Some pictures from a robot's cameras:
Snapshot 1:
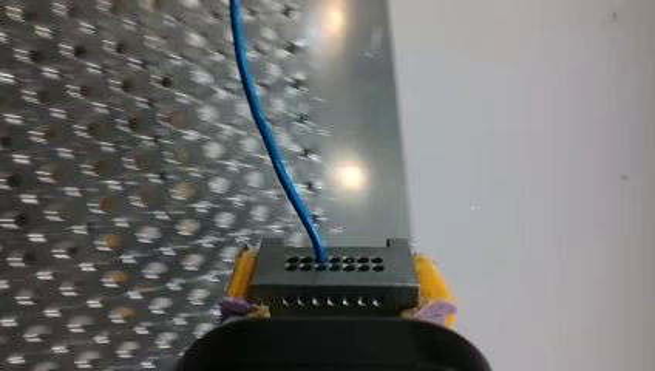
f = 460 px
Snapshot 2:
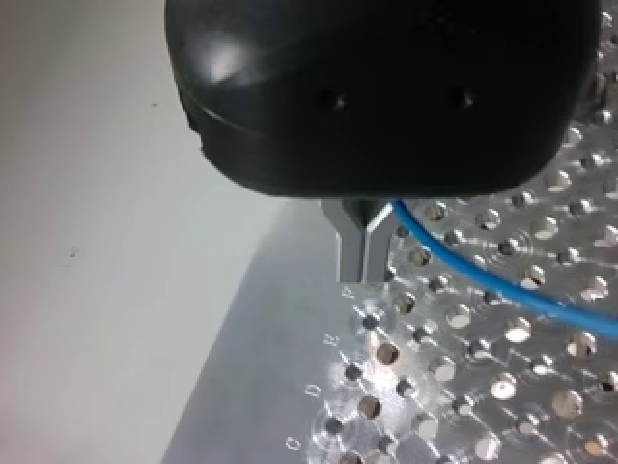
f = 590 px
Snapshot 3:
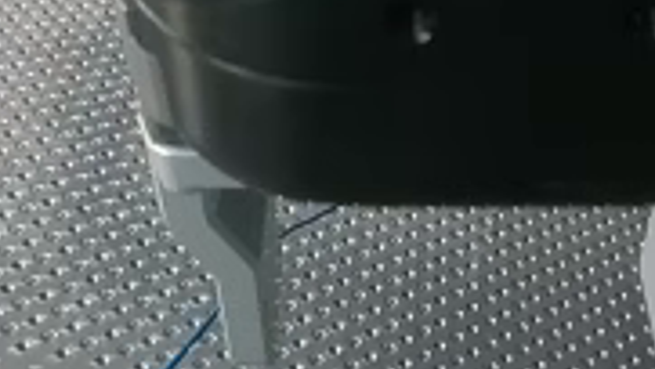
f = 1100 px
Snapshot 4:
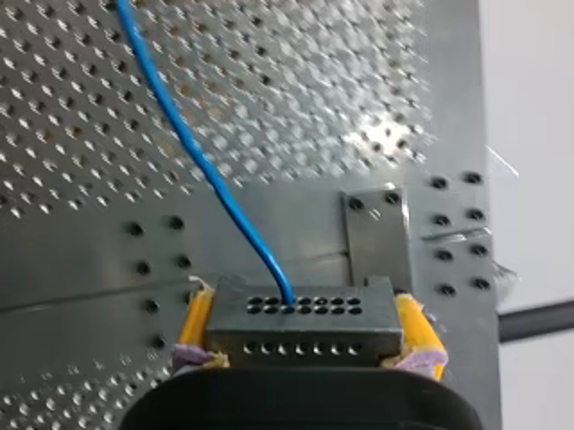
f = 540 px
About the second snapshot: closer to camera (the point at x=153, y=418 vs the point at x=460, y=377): point at x=460, y=377
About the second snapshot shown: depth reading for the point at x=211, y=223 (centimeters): 27.3
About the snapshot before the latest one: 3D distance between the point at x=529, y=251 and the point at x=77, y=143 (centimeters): 30.1
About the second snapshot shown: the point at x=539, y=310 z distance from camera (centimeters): 19.8
